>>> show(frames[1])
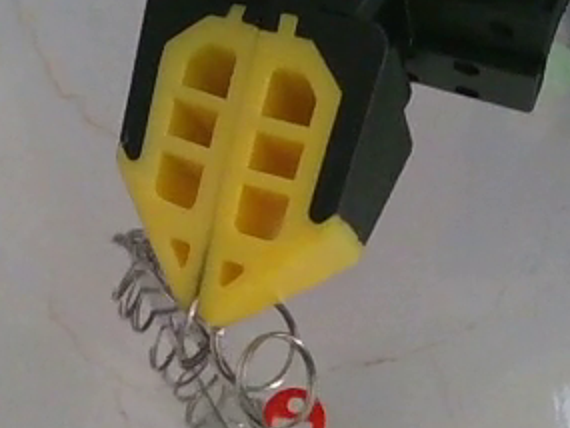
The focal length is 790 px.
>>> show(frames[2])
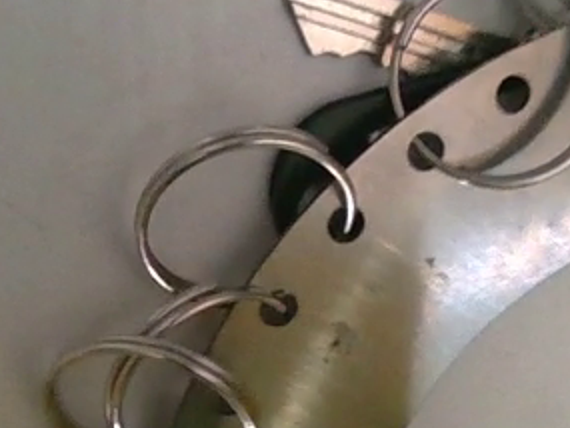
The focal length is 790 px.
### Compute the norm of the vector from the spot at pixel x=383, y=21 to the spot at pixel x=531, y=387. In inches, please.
2.1

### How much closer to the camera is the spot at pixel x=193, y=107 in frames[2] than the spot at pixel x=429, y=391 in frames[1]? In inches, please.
9.7

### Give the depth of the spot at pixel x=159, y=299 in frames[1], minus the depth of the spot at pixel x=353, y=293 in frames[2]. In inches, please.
10.6

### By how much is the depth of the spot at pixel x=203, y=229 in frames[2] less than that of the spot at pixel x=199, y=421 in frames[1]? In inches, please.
9.3

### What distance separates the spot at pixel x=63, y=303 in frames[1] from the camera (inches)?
14.0

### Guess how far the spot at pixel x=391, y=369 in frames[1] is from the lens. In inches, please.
13.1

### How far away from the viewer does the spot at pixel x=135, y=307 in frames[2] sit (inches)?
3.3

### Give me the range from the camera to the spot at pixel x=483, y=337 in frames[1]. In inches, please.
13.5

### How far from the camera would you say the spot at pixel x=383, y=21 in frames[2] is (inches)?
3.3

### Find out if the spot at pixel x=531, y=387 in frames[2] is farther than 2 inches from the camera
yes

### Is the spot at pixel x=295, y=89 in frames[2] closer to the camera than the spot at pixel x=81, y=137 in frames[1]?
yes

